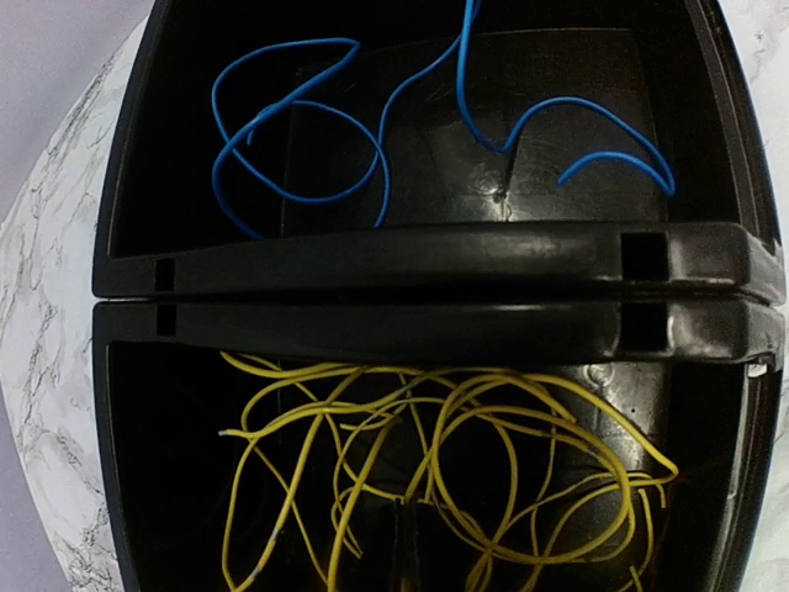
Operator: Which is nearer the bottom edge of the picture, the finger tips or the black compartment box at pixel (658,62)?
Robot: the finger tips
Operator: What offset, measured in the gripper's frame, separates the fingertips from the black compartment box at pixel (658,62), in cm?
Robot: 8.6 cm right, 11.7 cm up and 6.8 cm forward
